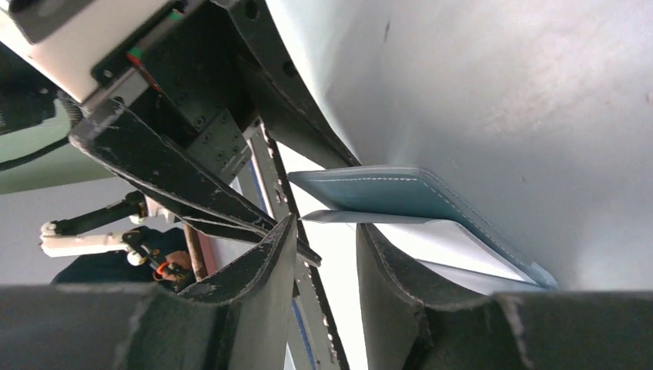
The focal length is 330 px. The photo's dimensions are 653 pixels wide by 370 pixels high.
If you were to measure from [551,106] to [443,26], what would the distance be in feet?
0.184

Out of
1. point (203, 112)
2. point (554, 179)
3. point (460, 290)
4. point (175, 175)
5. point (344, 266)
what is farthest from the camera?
point (344, 266)

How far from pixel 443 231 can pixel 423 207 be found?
0.097 ft

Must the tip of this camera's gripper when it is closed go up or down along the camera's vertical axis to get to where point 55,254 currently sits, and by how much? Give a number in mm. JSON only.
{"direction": "down", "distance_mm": 163}

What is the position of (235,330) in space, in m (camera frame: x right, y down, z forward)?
(-0.014, 0.022, 0.050)

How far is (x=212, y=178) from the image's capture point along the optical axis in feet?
0.502

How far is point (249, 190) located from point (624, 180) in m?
0.347

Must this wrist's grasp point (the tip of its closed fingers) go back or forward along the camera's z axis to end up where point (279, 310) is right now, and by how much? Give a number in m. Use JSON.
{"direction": "back", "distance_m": 0.057}

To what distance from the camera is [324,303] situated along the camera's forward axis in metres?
0.295

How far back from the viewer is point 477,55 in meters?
0.128

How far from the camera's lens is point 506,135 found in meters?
0.125

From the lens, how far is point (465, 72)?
0.440 ft

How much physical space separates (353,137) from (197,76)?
96 millimetres

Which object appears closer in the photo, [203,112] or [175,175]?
[175,175]

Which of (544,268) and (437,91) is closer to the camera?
(544,268)

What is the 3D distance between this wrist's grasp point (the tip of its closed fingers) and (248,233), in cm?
6.3

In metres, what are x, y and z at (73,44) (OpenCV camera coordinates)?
(-0.092, -0.051, 0.118)

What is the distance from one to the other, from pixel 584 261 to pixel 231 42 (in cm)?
16.8

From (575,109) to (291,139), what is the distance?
138 mm

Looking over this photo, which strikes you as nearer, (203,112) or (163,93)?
(163,93)

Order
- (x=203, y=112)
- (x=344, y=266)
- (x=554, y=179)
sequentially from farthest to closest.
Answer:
1. (x=344, y=266)
2. (x=203, y=112)
3. (x=554, y=179)

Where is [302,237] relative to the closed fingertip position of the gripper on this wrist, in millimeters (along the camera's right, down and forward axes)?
(-23, 31, 154)

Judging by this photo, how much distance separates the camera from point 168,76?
0.463 ft

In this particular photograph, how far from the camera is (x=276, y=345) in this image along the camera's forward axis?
88 millimetres

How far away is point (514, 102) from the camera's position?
0.120 m

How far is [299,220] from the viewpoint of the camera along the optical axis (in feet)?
0.989

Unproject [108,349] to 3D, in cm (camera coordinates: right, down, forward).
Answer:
(-2.0, 1.5, 3.0)
